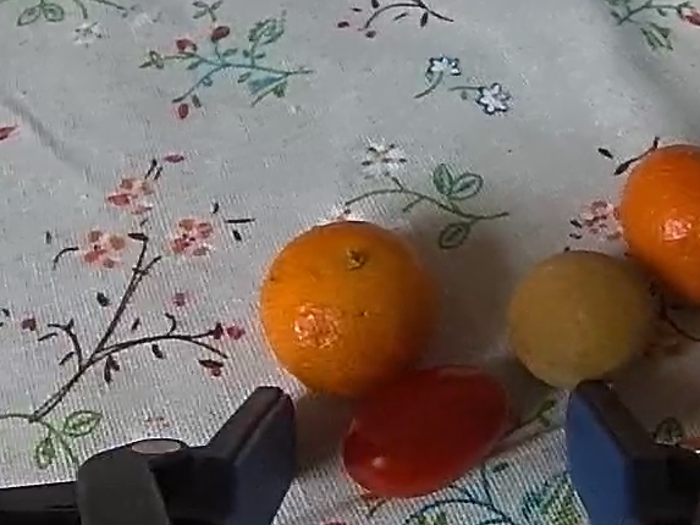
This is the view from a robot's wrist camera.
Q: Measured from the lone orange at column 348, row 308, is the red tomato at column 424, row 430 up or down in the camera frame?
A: Down
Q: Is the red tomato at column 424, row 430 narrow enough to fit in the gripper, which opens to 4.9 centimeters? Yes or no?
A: Yes
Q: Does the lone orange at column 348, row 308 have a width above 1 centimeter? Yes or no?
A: Yes
